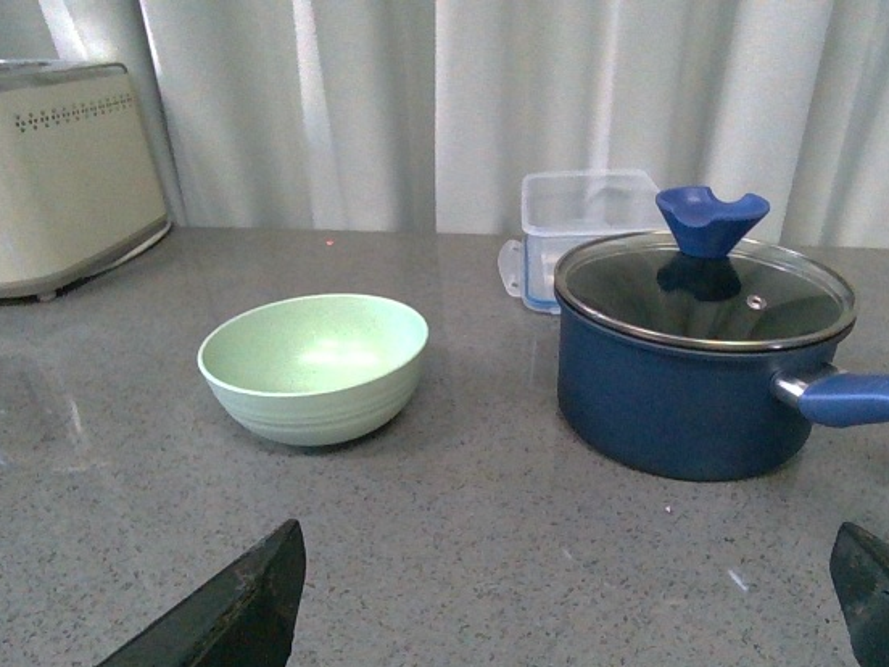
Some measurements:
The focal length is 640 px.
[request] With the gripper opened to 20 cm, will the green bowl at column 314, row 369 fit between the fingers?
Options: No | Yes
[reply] Yes
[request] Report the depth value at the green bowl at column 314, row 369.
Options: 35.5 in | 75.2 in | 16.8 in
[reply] 16.8 in
